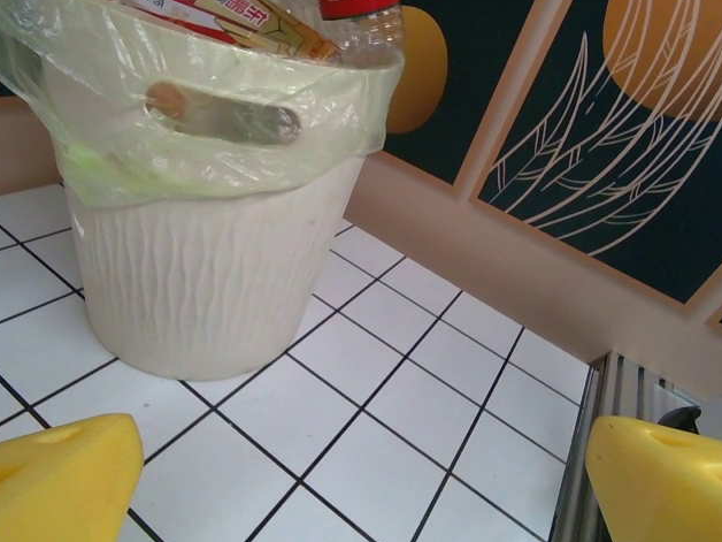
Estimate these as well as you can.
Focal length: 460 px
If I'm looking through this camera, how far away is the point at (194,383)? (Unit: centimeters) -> The point at (194,383) sits about 41.7 centimeters away.
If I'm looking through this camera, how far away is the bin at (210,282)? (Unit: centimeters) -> The bin at (210,282) sits about 33.2 centimeters away.
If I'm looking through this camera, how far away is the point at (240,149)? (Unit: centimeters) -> The point at (240,149) sits about 26.7 centimeters away.
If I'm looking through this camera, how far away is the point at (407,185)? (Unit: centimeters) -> The point at (407,185) sits about 73.5 centimeters away.
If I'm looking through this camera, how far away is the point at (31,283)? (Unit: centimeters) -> The point at (31,283) sits about 45.2 centimeters away.
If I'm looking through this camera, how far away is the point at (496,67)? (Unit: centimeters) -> The point at (496,67) sits about 60.6 centimeters away.
